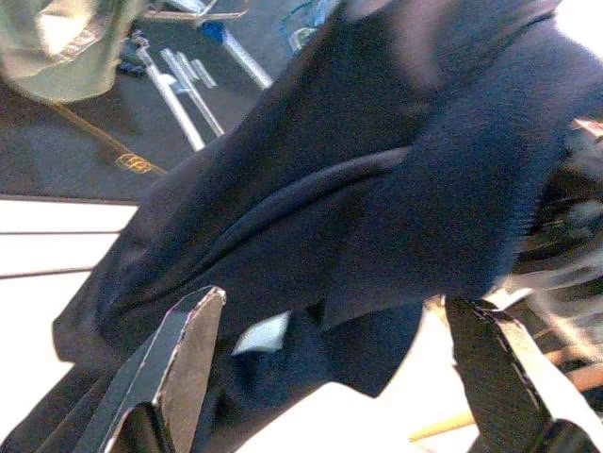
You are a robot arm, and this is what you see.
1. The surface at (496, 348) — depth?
Approximately 8.2 centimetres.
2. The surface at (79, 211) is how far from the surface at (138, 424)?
Approximately 105.7 centimetres.
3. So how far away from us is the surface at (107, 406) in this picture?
Approximately 6.7 centimetres.
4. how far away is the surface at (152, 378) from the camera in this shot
Approximately 7.0 centimetres.
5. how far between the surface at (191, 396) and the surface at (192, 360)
Approximately 0.7 centimetres.
